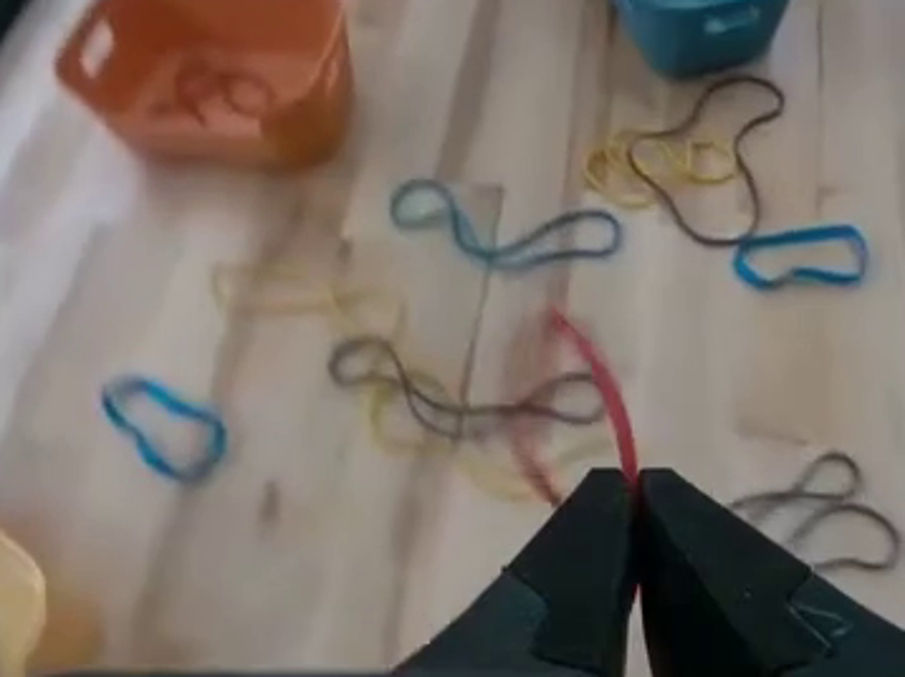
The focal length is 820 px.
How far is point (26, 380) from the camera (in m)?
0.423
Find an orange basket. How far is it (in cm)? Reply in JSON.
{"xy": [206, 56], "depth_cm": 52.1}
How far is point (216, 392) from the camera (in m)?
0.415
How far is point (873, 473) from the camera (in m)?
0.380
